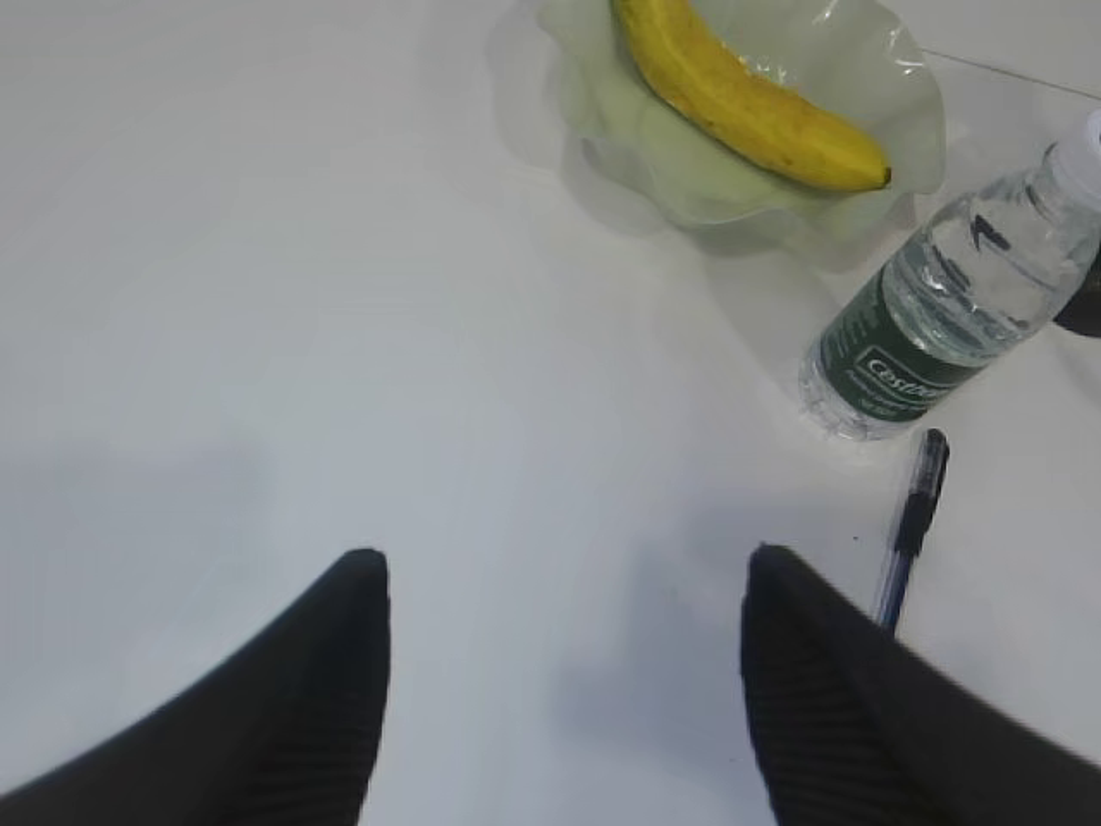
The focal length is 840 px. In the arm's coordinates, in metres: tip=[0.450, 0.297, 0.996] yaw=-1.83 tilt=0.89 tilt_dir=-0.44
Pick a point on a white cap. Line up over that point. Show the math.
White cap: at (1076, 159)
Spot straight below the gripper: (426, 758)
Gap right in the image: about 0.176 m
Gap up in the image: about 0.164 m
Image right, in the arm's axes = (cos(yaw), sin(yaw)) = (cos(-1.83), sin(-1.83)) = (-0.256, -0.967)
Image up, in the arm's axes = (-sin(yaw), cos(yaw)) = (0.967, -0.256)
Move = gap right * image right + gap up * image up = 0.176 * (-0.256, -0.967) + 0.164 * (0.967, -0.256) = (0.114, -0.212) m
Target = tip + move = (0.450, 0.297) + (0.114, -0.212) = (0.564, 0.085) m
Length of the move = sqrt(0.114^2 + (-0.212)^2) = 0.241 m
Already lined up (within 0.02 m)? 0.241 >= 0.02, so no
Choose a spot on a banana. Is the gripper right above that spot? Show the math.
Banana: at (793, 138)
Spot straight below the gripper: (426, 758)
Gap right in the image: about 0.165 m
Gap up in the image: about 0.301 m
Image right, in the arm's axes = (cos(yaw), sin(yaw)) = (cos(-1.83), sin(-1.83)) = (-0.256, -0.967)
Image up, in the arm's axes = (-sin(yaw), cos(yaw)) = (0.967, -0.256)
Move = gap right * image right + gap up * image up = 0.165 * (-0.256, -0.967) + 0.301 * (0.967, -0.256) = (0.249, -0.237) m
Target = tip + move = (0.450, 0.297) + (0.249, -0.237) = (0.699, 0.060) m
Length of the move = sqrt(0.249^2 + (-0.237)^2) = 0.344 m
Lined up (within 0.02 m)? 0.344 >= 0.02, so no
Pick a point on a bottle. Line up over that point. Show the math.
Bottle: at (1000, 258)
Spot straight below the gripper: (426, 758)
Gap right in the image: about 0.178 m
Gap up in the image: about 0.156 m
Image right, in the arm's axes = (cos(yaw), sin(yaw)) = (cos(-1.83), sin(-1.83)) = (-0.256, -0.967)
Image up, in the arm's axes = (-sin(yaw), cos(yaw)) = (0.967, -0.256)
Move = gap right * image right + gap up * image up = 0.178 * (-0.256, -0.967) + 0.156 * (0.967, -0.256) = (0.105, -0.212) m
Target = tip + move = (0.450, 0.297) + (0.105, -0.212) = (0.555, 0.085) m
Length of the move = sqrt(0.105^2 + (-0.212)^2) = 0.237 m
Already lined up (within 0.02 m)? 0.237 >= 0.02, so no
